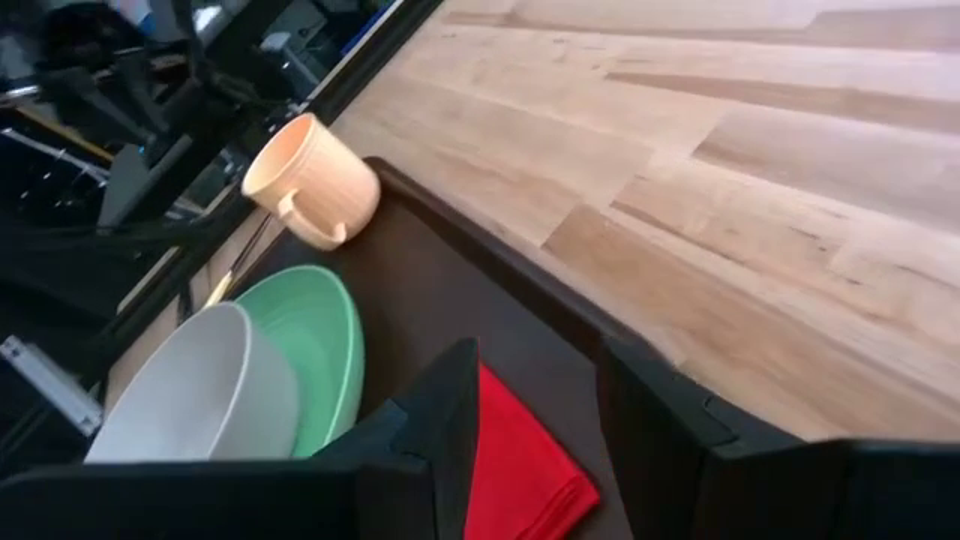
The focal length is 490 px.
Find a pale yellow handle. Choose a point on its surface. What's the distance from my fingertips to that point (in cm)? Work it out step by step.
Where the fingertips would meet: pixel (536, 353), depth: about 10.9 cm
Pale yellow handle: pixel (324, 240), depth: about 39.0 cm
Forward = object depth - fingertip depth = 39.0 - 10.9 = 28.1 cm
Right of the fingertips: about -14.3 cm
Down from the fingertips: about -4.3 cm
Distance = sqrt(forward^2 + right^2 + down^2) = sqrt(28.1^2 + (-14.3)^2 + (-4.3)^2) = 31.8 cm
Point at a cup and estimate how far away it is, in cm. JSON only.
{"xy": [311, 182], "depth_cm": 38.7}
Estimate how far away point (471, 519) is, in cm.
21.9
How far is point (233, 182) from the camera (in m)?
0.739
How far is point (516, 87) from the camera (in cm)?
42.6
